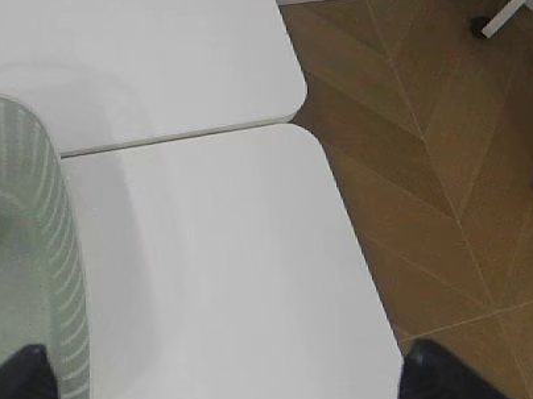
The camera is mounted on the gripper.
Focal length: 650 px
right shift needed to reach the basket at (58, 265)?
nope

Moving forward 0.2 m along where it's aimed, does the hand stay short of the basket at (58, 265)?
yep

